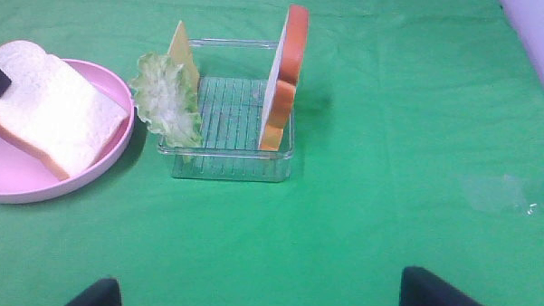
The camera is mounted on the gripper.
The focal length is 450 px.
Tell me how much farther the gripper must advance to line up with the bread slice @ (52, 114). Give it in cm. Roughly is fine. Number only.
36
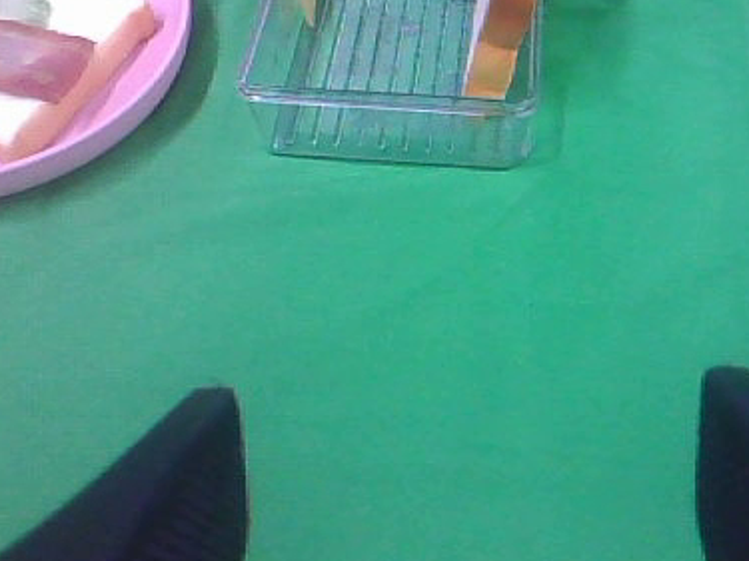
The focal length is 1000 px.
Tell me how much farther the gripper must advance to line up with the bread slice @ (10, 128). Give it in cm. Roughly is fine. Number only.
33
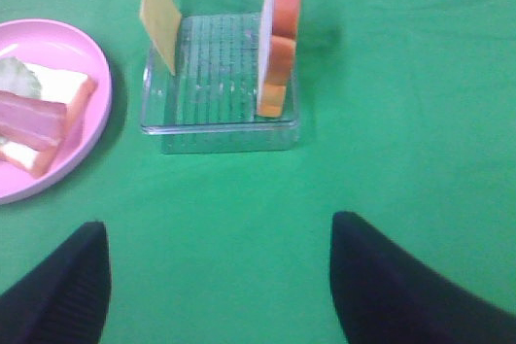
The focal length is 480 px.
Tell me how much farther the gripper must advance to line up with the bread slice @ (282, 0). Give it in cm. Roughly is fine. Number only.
25
